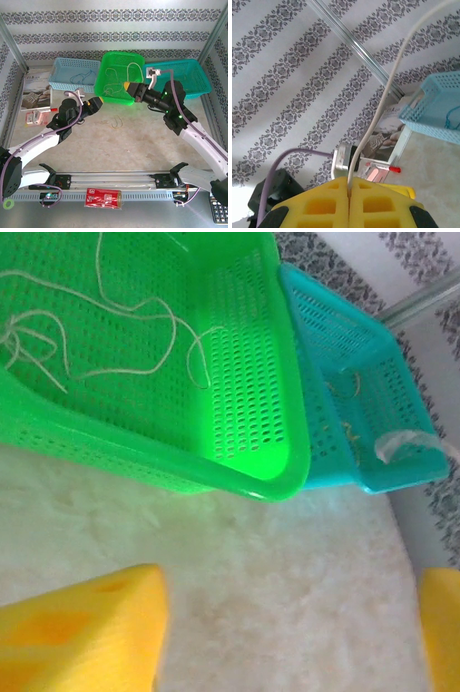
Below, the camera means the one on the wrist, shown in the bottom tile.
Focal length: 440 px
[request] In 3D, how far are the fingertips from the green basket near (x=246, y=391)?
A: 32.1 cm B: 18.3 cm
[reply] A
